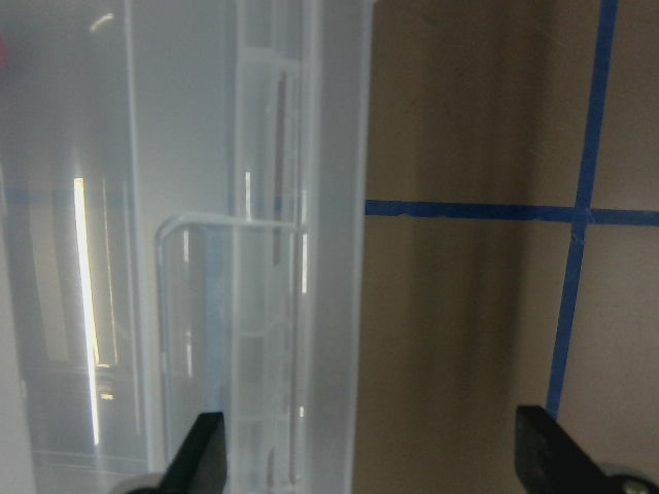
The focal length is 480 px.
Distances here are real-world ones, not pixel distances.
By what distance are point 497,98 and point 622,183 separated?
3.95 inches

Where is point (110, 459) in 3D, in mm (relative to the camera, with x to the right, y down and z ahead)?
(-159, 153, 343)

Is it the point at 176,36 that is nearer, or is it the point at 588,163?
the point at 176,36

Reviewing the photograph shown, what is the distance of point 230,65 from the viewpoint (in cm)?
29.1

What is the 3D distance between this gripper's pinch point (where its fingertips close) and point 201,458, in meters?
0.060

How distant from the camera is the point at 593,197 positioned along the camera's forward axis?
0.312 m

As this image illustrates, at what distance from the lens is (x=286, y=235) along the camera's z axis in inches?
12.22

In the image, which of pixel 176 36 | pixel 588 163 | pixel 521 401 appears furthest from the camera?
pixel 521 401

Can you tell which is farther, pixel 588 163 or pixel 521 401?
pixel 521 401

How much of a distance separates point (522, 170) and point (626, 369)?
0.164 m

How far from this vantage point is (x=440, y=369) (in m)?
0.337

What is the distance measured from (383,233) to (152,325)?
0.165m

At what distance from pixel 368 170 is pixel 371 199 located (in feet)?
0.061

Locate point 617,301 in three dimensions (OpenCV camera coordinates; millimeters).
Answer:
(195, 37, 327)

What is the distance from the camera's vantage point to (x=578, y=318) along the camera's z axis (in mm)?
329

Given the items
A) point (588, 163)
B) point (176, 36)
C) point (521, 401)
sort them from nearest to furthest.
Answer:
point (176, 36) → point (588, 163) → point (521, 401)

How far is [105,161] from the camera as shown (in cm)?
30.1

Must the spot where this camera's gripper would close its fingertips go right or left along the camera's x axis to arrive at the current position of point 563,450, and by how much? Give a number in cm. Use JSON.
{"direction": "right", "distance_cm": 4.5}

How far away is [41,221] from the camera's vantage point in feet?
1.013

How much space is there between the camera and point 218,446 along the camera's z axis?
13.8 cm

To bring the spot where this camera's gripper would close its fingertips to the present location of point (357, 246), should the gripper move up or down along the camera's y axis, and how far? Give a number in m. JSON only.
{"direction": "up", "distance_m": 0.058}

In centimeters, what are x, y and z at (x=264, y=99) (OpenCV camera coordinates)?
(-4.2, -9.2, 29.7)

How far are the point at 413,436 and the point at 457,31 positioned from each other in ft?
0.904

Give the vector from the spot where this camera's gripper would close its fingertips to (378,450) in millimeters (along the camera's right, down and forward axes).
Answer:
(22, 91, 189)

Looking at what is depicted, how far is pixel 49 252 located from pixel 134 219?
0.061 m

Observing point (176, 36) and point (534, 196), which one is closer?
point (176, 36)

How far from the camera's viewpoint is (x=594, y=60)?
295 mm
